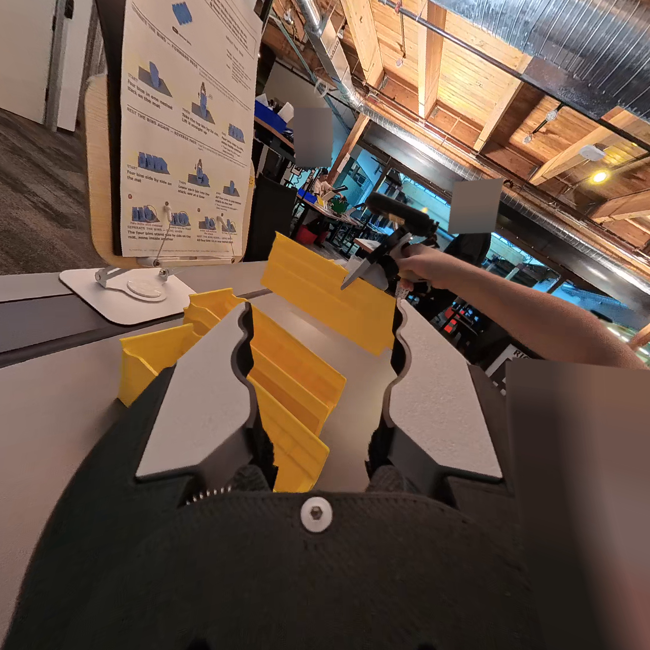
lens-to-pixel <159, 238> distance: 43.5cm
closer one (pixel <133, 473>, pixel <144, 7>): Pixel <133, 473>
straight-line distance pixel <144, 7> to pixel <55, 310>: 42.6cm
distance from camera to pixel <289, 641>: 3.8cm
